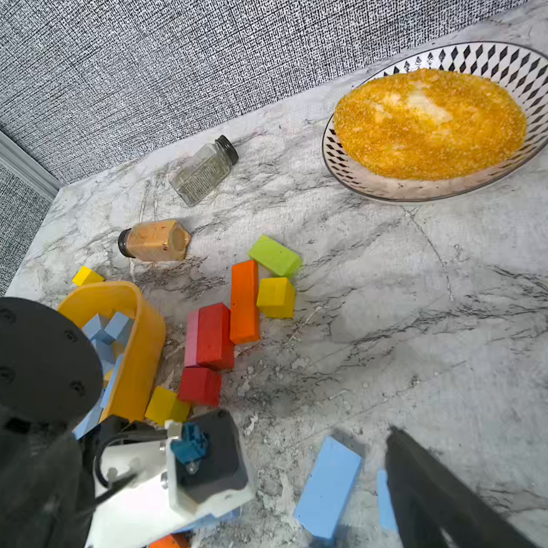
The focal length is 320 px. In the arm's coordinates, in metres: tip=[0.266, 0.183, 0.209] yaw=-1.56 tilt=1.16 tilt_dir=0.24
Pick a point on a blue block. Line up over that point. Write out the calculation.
Blue block: pixel (336, 468)
Spot straight below the gripper: (358, 496)
Error right in the picture: about -0.010 m
Error up in the picture: about 0.016 m
Picture right, in the arm's axes = (cos(yaw), sin(yaw)) = (cos(-1.56), sin(-1.56)) = (0.011, -1.000)
Picture up, in the arm's axes = (-sin(yaw), cos(yaw)) = (1.000, 0.011)
Move = error right * picture right + error up * picture up = -0.010 * (0.011, -1.000) + 0.016 * (1.000, 0.011) = (0.016, 0.010) m
New position = tip + move = (0.266, 0.183) + (0.016, 0.010) = (0.282, 0.193) m
Distance to move = sqrt(0.016^2 + 0.010^2) = 0.019 m
Lined up before the move (within 0.02 m)? 0.019 < 0.02, so yes
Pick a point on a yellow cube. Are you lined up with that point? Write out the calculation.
Yellow cube: pixel (277, 290)
Spot straight below the gripper: (358, 496)
Error right in the picture: about -0.037 m
Error up in the picture: about 0.162 m
Picture right, in the arm's axes = (cos(yaw), sin(yaw)) = (cos(-1.56), sin(-1.56)) = (0.011, -1.000)
Picture up, in the arm's axes = (-sin(yaw), cos(yaw)) = (1.000, 0.011)
Move = error right * picture right + error up * picture up = -0.037 * (0.011, -1.000) + 0.162 * (1.000, 0.011) = (0.162, 0.039) m
New position = tip + move = (0.266, 0.183) + (0.162, 0.039) = (0.428, 0.222) m
Distance to move = sqrt(0.162^2 + 0.039^2) = 0.167 m
Lined up (within 0.02 m)? 0.167 >= 0.02, so no
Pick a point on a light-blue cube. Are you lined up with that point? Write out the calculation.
Light-blue cube: pixel (120, 323)
Spot straight below the gripper: (358, 496)
Error right in the picture: about -0.249 m
Error up in the picture: about 0.176 m
Picture right, in the arm's axes = (cos(yaw), sin(yaw)) = (cos(-1.56), sin(-1.56)) = (0.011, -1.000)
Picture up, in the arm's axes = (-sin(yaw), cos(yaw)) = (1.000, 0.011)
Move = error right * picture right + error up * picture up = -0.249 * (0.011, -1.000) + 0.176 * (1.000, 0.011) = (0.173, 0.251) m
New position = tip + move = (0.266, 0.183) + (0.173, 0.251) = (0.439, 0.434) m
Distance to move = sqrt(0.173^2 + 0.251^2) = 0.305 m
Lined up (within 0.02 m)? 0.305 >= 0.02, so no
